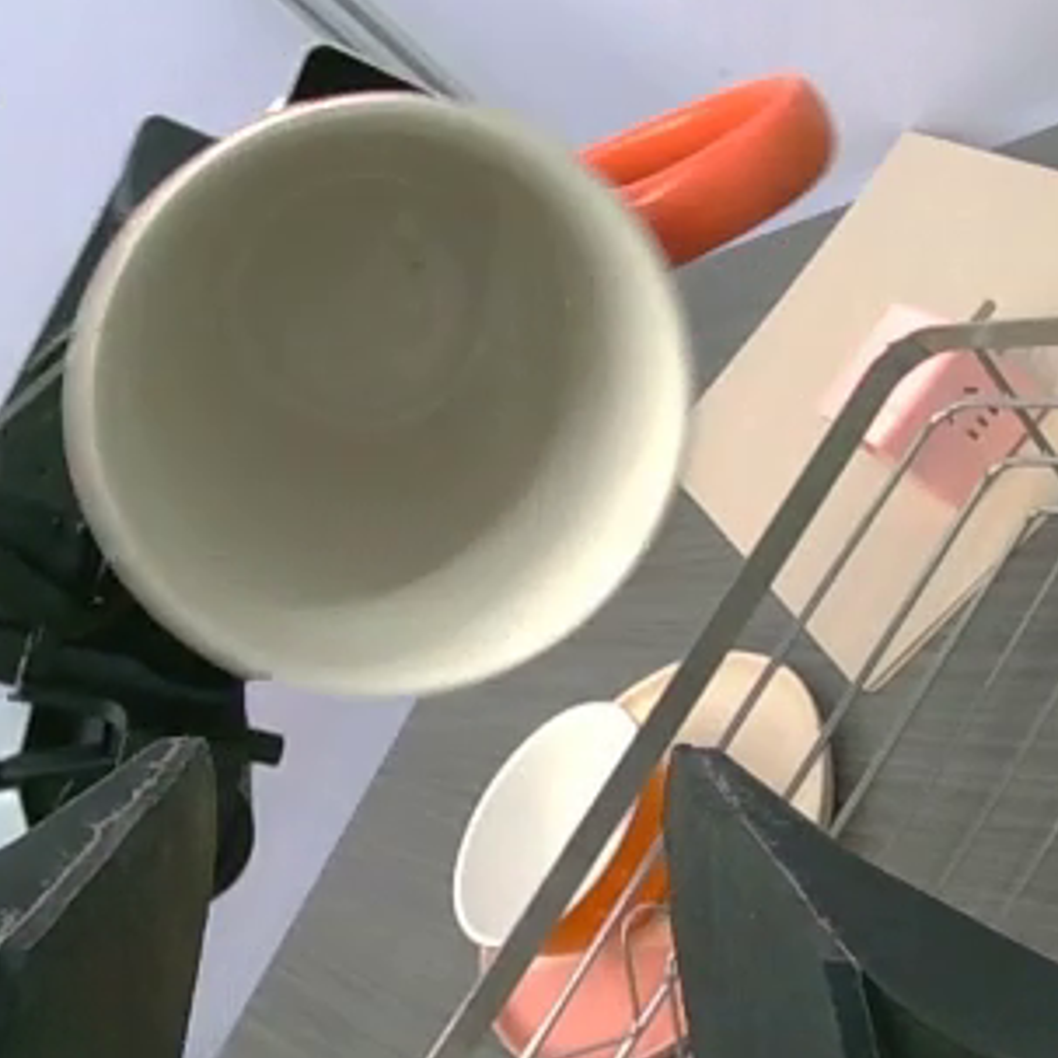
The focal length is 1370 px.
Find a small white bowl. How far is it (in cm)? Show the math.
Pixel: (529, 811)
Endpoints: (459, 924), (598, 702)
Span in pixels = √((598 − 459)² + (924 − 702)²) = 262 px
Real span ≈ 11.6 cm
Depth = focal length × real span / span in pixels = 1370 × 11.6 / 262 = 60.7 cm
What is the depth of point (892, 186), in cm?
75.5
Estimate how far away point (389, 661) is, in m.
0.201
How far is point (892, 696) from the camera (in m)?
0.553
